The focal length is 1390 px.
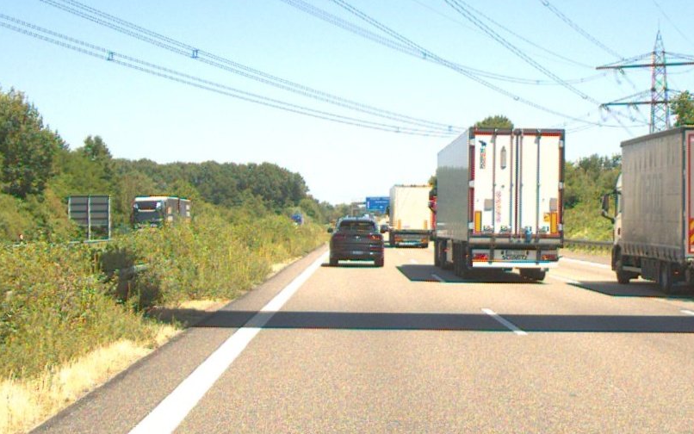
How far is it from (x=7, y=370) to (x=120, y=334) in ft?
15.2

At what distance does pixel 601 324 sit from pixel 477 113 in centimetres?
1482

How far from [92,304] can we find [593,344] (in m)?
6.56

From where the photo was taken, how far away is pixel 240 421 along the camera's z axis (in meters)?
10.9

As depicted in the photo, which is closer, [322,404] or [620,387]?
[322,404]

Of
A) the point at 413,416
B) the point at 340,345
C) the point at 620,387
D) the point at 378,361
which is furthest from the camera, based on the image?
the point at 340,345

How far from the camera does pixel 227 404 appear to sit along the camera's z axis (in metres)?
12.0

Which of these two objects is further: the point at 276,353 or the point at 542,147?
the point at 542,147

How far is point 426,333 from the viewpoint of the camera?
1999 centimetres

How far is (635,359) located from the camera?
16.2 metres

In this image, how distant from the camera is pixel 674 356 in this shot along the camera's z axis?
16.9m

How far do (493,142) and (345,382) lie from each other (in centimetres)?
2340

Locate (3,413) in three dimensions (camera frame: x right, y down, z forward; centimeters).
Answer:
(-259, 141, 1058)

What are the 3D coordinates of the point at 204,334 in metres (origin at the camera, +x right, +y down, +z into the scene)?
(-2.00, 1.58, 19.61)

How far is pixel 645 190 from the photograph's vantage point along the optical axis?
34.4 m

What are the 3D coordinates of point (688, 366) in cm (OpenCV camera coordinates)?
(381, 159, 1542)

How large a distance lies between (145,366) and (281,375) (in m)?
1.71

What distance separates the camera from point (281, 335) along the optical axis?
64.2 ft

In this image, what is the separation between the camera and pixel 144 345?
1723 cm

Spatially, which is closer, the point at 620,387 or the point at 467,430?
the point at 467,430

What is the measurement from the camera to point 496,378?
14.1 m

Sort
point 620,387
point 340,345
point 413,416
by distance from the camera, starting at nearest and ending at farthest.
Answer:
1. point 413,416
2. point 620,387
3. point 340,345

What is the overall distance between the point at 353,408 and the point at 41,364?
327 centimetres
